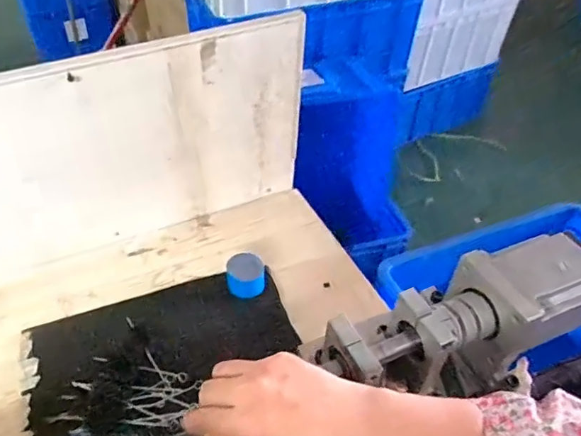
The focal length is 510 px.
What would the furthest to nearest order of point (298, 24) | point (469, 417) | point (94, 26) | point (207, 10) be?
point (94, 26), point (207, 10), point (298, 24), point (469, 417)

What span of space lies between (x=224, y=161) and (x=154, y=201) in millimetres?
117

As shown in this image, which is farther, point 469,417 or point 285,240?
point 285,240

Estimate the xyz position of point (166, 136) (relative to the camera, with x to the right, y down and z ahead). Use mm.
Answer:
(-164, -102, 661)

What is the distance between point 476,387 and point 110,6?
2628mm

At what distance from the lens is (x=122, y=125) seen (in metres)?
0.619

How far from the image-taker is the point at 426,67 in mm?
2161

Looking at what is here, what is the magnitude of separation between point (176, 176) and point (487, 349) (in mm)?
450

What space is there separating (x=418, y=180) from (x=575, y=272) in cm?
172.6

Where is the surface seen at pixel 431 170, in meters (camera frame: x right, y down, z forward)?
(0.538, -0.170, 2.076)

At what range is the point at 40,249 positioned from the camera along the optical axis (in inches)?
26.75

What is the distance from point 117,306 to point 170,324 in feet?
0.263

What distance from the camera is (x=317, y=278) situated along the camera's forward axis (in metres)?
0.696

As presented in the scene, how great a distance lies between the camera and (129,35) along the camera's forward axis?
2176mm

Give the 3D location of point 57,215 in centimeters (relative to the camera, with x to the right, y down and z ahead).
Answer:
(-31.6, -0.2, 65.8)

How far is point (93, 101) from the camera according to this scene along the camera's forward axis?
1.897 ft

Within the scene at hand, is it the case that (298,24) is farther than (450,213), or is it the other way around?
(450,213)

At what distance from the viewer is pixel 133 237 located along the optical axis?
0.721 m

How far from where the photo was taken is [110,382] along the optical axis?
53.2 centimetres

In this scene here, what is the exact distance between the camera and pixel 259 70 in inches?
26.41

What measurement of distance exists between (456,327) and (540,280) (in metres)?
0.088

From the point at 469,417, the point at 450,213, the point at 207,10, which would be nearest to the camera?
the point at 469,417

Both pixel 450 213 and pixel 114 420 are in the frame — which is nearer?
pixel 114 420
